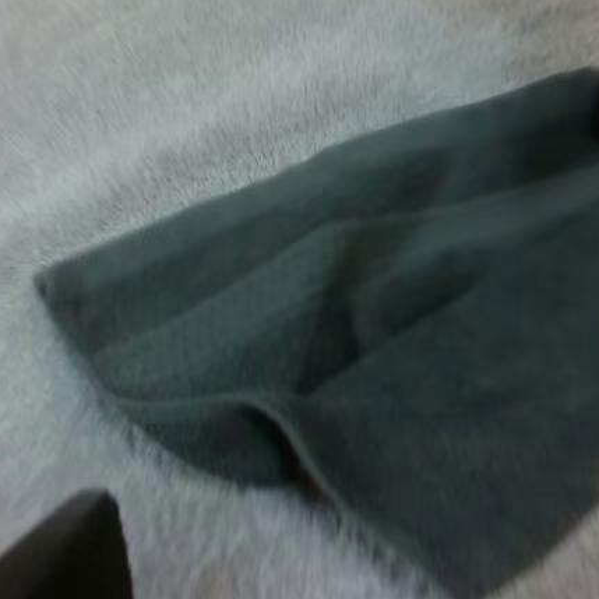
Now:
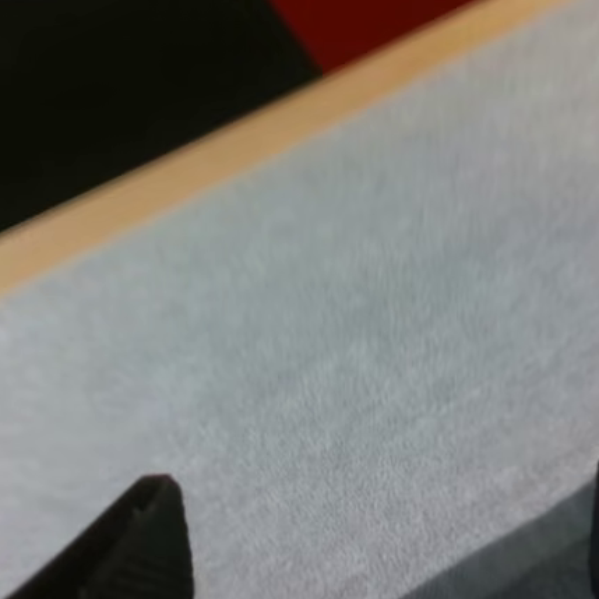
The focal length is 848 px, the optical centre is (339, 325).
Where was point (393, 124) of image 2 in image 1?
out of view
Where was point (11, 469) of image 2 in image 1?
out of view
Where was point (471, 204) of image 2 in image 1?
out of view
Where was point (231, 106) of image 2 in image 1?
out of view
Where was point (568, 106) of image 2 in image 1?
out of view
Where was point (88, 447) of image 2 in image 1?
out of view
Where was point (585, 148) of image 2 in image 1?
out of view
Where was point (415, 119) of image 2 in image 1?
out of view
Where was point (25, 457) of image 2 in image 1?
out of view
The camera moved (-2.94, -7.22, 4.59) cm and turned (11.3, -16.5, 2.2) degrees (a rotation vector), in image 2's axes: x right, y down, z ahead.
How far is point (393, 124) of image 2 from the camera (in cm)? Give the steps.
Same point in image 1: out of view, so can't triangulate
Depth: about 41.5 cm
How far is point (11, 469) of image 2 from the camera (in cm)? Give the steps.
Same point in image 1: out of view, so can't triangulate
Depth: about 35.9 cm
